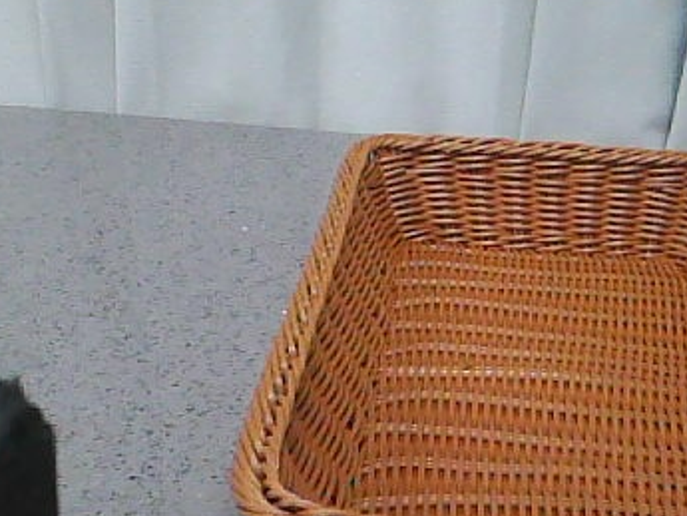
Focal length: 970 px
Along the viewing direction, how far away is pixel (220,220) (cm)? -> 62.4 centimetres
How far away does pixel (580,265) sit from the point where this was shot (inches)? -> 22.1 inches
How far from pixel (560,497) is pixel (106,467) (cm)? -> 18.7 centimetres
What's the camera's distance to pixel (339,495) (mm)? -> 374 millimetres
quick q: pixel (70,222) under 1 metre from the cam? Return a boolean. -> true
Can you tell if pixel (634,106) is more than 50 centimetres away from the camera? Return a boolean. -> true
